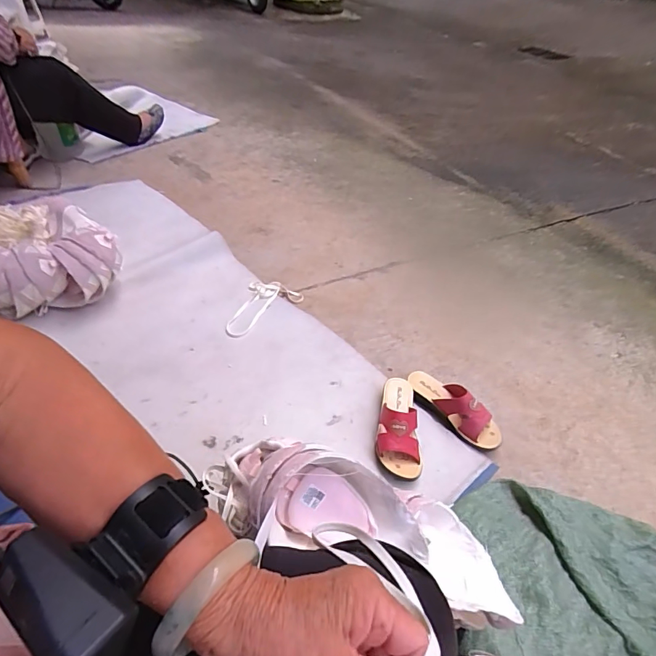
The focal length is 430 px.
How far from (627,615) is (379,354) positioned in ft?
2.124

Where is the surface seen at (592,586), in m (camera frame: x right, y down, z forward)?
(0.433, 0.422, 0.707)

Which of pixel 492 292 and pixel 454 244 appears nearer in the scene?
pixel 492 292

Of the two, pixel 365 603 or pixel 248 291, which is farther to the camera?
pixel 248 291

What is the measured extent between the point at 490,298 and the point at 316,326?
0.563 m

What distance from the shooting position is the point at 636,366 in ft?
3.696

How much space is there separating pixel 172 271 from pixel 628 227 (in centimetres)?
169.1

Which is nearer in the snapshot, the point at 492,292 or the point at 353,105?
the point at 492,292

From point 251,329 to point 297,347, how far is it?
130mm

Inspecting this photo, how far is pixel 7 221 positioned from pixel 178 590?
3.857ft

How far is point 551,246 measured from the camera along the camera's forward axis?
5.116 feet

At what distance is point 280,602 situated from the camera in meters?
0.213

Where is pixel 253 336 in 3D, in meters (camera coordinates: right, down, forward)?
(-0.184, 0.021, 1.070)

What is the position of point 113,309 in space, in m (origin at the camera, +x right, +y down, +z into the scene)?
(-0.538, -0.046, 1.086)

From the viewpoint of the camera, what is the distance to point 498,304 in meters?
1.279

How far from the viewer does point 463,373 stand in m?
1.051

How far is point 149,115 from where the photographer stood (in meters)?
1.768

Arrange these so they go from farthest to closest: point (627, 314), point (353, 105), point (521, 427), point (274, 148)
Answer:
point (353, 105) → point (274, 148) → point (627, 314) → point (521, 427)

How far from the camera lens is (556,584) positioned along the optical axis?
0.705 meters

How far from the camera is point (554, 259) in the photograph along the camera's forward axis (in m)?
1.495

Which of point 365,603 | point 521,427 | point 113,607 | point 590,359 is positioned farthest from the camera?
point 590,359

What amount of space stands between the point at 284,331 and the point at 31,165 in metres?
1.236

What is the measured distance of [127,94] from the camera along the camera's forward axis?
6.991 ft
